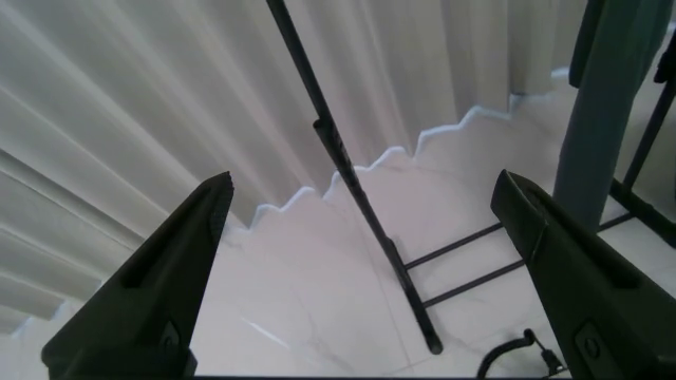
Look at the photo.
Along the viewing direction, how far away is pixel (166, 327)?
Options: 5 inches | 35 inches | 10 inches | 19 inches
5 inches
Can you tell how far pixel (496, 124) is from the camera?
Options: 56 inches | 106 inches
56 inches
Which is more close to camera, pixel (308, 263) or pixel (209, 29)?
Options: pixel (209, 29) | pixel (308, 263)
pixel (209, 29)
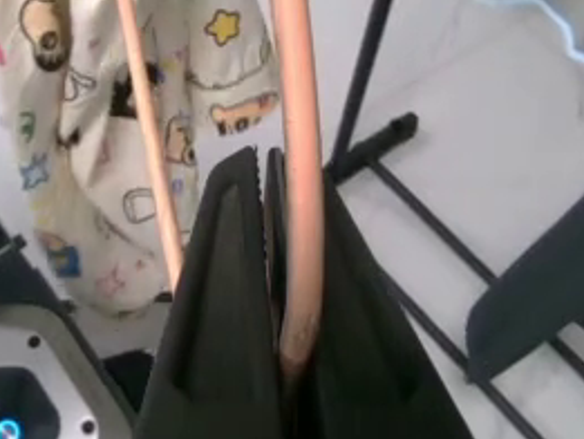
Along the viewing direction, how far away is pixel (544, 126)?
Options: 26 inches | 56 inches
56 inches
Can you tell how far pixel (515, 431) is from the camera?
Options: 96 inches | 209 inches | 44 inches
44 inches
